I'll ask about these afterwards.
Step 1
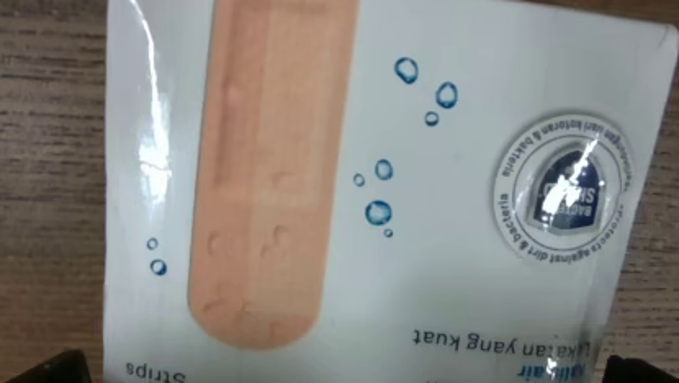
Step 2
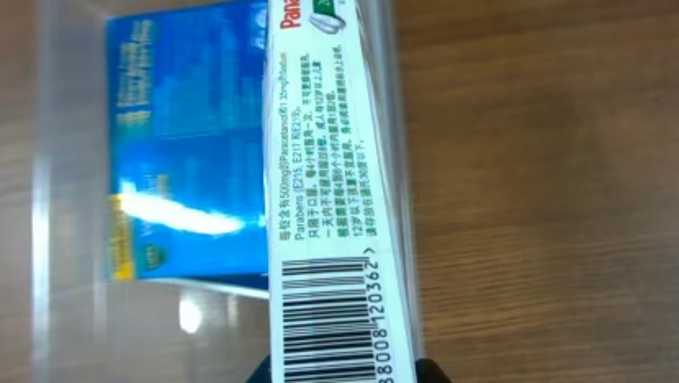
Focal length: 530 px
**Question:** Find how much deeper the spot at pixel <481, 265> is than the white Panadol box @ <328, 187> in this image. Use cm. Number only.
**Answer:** 16.5

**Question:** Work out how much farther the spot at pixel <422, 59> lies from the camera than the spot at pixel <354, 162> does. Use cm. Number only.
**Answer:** 17.9

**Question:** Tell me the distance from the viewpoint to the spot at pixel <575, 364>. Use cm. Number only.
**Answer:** 25.4

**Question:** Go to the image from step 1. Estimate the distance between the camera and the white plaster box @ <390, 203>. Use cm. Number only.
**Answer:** 7.7

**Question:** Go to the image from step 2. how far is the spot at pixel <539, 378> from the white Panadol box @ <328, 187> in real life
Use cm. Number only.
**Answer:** 20.5

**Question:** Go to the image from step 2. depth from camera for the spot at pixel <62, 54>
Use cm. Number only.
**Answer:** 21.4

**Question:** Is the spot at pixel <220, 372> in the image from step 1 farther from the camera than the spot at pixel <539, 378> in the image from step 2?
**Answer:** no

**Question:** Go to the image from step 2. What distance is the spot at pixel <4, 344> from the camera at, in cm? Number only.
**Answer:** 29.6

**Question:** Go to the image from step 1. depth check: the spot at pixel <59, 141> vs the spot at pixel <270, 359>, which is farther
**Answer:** spot at pixel <59, 141>

